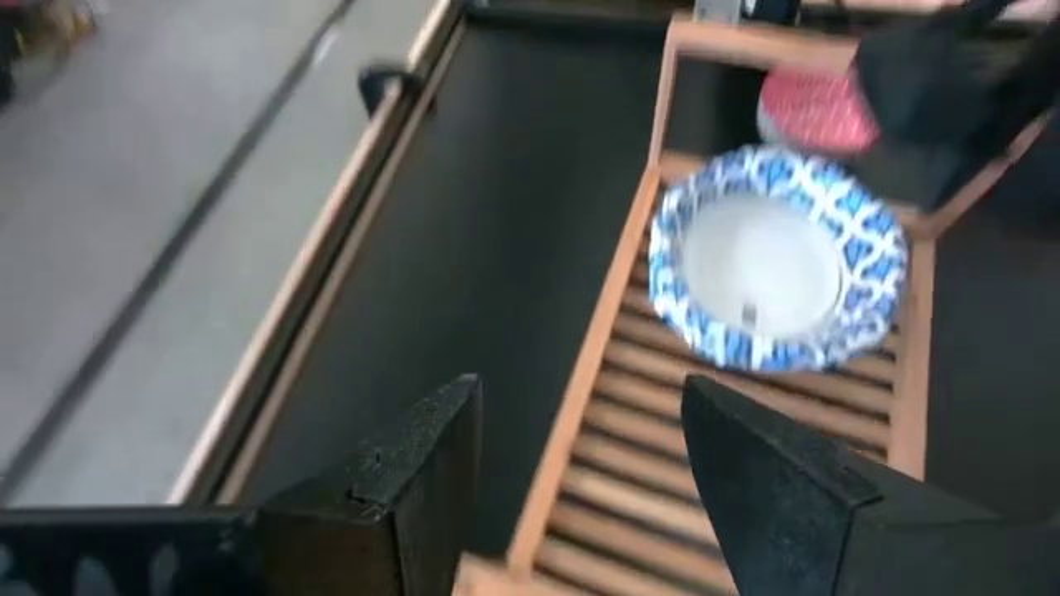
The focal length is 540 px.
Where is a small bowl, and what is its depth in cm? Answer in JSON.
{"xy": [779, 257], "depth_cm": 43.9}
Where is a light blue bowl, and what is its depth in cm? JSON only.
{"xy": [800, 181], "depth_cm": 42.7}
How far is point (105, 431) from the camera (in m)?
1.25
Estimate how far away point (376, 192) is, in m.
0.54
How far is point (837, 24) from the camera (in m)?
0.59
